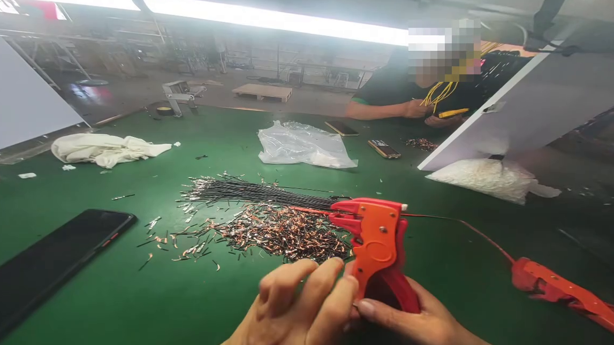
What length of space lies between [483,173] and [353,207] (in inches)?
16.77

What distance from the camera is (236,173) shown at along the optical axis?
1.252ft

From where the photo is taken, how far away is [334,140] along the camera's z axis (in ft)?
1.88

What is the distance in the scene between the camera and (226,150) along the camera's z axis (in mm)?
465

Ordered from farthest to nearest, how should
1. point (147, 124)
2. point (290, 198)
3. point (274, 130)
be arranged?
1. point (147, 124)
2. point (274, 130)
3. point (290, 198)

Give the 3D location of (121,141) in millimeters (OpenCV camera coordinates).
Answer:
(-420, -94, 365)

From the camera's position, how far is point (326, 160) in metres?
0.44

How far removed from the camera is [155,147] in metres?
0.41

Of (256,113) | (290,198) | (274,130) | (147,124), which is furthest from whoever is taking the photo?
(256,113)

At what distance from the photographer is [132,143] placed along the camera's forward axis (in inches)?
14.63

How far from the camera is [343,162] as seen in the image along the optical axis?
452mm

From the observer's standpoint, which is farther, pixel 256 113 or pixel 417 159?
pixel 256 113

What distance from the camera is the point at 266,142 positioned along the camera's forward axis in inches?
17.88

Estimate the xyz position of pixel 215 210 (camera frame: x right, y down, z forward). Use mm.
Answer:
(-163, 90, 290)

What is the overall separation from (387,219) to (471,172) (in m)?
0.41

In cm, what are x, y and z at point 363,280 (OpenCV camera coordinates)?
(5.5, 14.1, 16.5)

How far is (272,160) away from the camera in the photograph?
426mm

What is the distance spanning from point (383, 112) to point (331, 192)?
1.911 feet

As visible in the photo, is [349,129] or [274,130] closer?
[274,130]

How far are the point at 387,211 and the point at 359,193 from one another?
22.8 centimetres

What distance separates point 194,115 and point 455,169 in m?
0.88

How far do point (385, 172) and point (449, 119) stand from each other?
0.48 m
